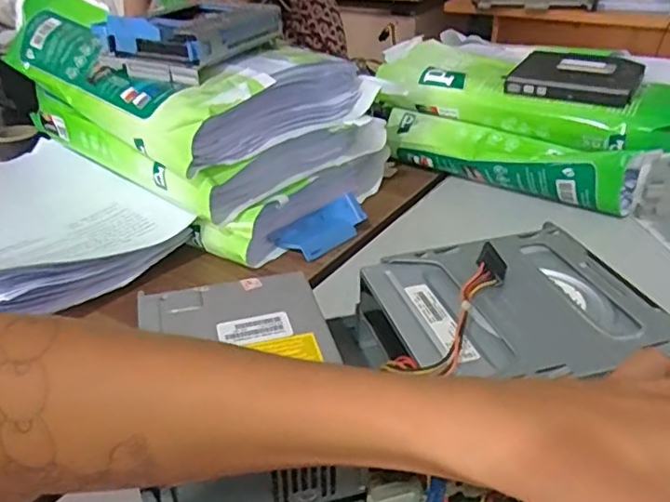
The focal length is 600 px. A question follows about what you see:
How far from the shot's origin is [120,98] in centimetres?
58.0

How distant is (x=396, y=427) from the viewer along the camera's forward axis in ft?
0.679

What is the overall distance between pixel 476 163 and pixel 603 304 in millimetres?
351

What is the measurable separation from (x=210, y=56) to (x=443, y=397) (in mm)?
462

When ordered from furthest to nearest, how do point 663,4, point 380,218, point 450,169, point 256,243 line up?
1. point 663,4
2. point 450,169
3. point 380,218
4. point 256,243

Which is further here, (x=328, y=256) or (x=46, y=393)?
(x=328, y=256)

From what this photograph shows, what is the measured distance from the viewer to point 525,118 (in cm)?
70.5

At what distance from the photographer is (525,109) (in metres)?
0.699

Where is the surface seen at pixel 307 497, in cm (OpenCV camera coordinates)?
(-1.4, 12.9, 31.5)

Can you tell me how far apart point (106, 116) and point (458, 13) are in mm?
1780

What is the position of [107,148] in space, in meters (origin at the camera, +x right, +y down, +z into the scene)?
(-0.242, -0.110, 0.642)

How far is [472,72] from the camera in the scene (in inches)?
29.77

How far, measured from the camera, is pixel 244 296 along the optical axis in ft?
1.320

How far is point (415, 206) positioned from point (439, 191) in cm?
5.1

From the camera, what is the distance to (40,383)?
0.218m

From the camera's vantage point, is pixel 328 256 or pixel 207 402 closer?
pixel 207 402

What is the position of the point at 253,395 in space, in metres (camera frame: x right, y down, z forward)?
(-0.030, 0.053, 0.222)

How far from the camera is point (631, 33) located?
181.7cm

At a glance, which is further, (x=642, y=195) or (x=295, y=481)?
(x=642, y=195)

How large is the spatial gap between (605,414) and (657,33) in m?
1.926

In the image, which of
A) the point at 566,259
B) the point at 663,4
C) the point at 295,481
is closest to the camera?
the point at 295,481

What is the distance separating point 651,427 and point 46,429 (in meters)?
0.219

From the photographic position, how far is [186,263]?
60.3 cm
